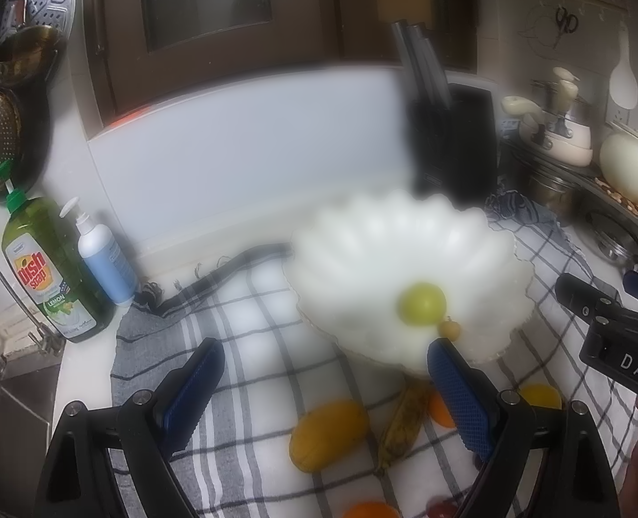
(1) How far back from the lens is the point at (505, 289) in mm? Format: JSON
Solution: {"result_mm": 270}
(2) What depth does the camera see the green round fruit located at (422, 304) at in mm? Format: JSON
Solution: {"result_mm": 271}
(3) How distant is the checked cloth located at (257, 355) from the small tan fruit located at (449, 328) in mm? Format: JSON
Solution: {"result_mm": 209}
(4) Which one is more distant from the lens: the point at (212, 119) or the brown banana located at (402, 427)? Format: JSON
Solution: {"result": "point at (212, 119)"}
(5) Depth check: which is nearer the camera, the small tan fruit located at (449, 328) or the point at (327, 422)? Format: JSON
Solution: {"result": "point at (327, 422)"}
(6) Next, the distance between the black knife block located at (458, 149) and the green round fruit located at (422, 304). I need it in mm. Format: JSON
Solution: {"result_mm": 246}
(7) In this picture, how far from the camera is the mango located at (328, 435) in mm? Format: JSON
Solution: {"result_mm": 184}
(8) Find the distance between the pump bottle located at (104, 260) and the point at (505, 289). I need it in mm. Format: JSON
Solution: {"result_mm": 523}
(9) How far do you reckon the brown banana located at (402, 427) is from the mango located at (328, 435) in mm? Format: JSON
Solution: {"result_mm": 61}
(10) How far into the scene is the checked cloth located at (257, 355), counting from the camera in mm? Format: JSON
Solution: {"result_mm": 286}
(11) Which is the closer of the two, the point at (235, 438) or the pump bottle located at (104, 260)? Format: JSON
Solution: {"result": "point at (235, 438)"}
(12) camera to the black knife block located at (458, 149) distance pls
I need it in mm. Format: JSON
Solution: {"result_mm": 349}
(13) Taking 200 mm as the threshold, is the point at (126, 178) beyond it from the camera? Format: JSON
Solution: {"result": true}
